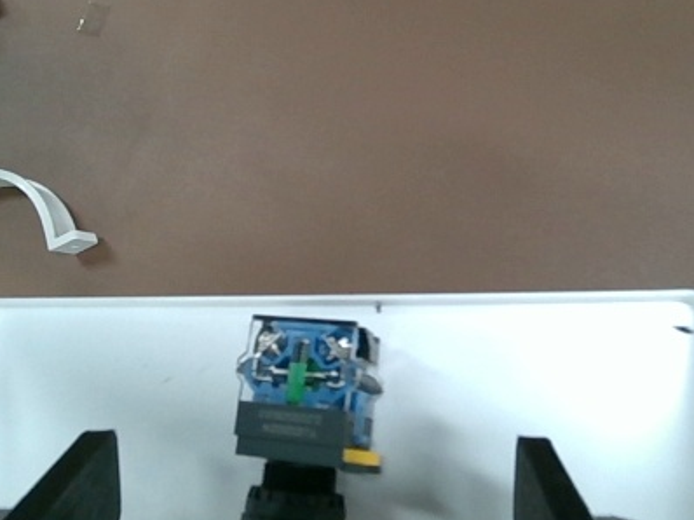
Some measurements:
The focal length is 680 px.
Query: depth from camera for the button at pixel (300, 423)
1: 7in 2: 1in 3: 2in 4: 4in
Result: 1
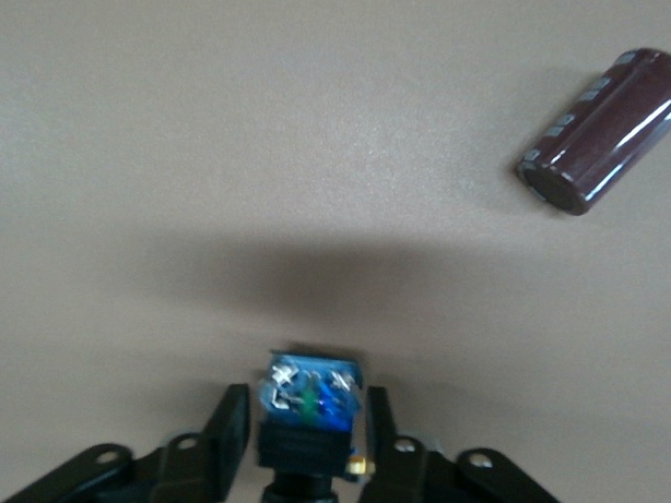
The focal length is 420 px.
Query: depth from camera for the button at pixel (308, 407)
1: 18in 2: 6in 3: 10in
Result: 2
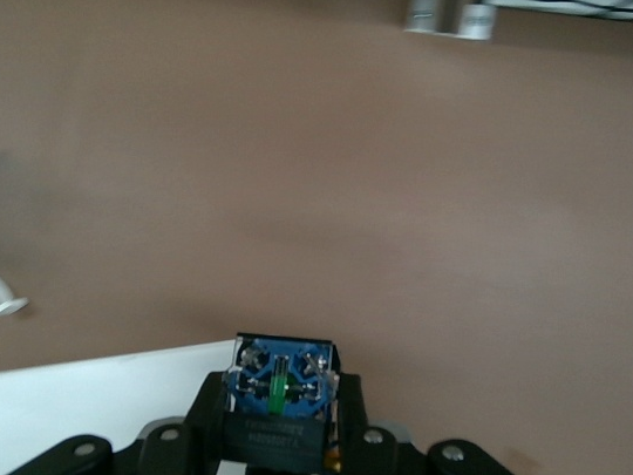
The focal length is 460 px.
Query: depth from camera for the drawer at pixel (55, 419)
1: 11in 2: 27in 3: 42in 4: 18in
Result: 1
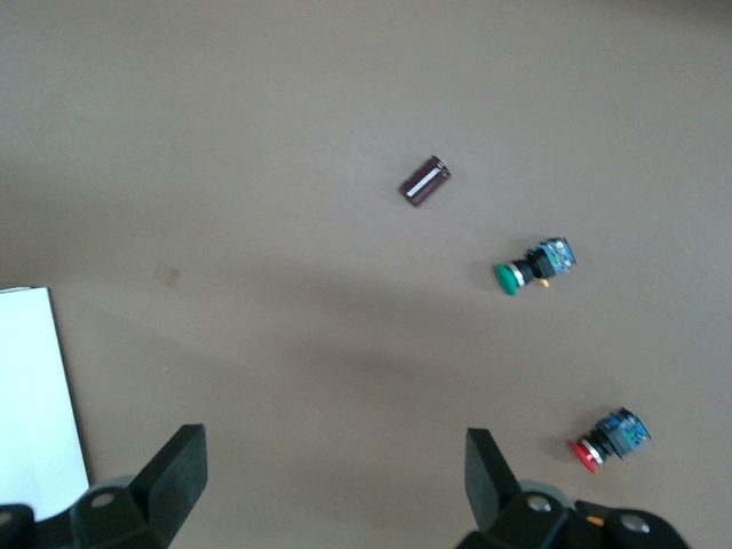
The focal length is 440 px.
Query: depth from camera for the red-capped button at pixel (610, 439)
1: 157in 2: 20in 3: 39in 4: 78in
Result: 2
